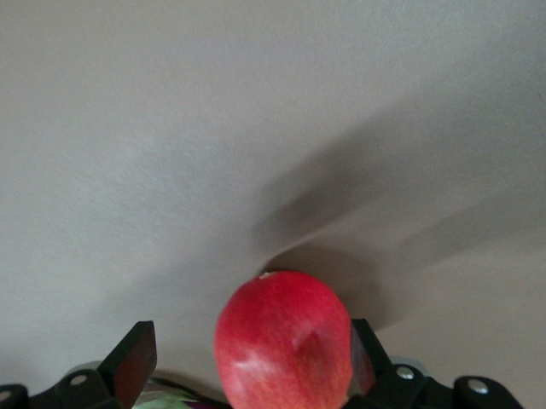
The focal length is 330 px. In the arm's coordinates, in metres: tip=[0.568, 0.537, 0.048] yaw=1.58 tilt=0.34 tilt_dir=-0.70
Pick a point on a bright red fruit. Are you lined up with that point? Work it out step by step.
Bright red fruit: at (283, 334)
Going straight down, the gripper lands at: (253, 325)
Error right in the picture ~ 0.017 m
Error up in the picture ~ 0.006 m (measured in the arm's xy plane; from this camera angle, the point appears below the landing spot)
Picture right, in the arm's axes = (cos(yaw), sin(yaw)) = (cos(1.58), sin(1.58)) = (-0.009, 1.000)
Picture up, in the arm's axes = (-sin(yaw), cos(yaw)) = (-1.000, -0.009)
Move = error right * picture right + error up * picture up = 0.017 * (-0.009, 1.000) + 0.006 * (-1.000, -0.009) = (-0.006, 0.017) m
Goal = tip + move = (0.568, 0.537) + (-0.006, 0.017) = (0.562, 0.554) m
Distance to move = sqrt((-0.006)**2 + 0.017**2) = 0.018 m
Lined up (within 0.02 m)? 0.018 < 0.02, so yes
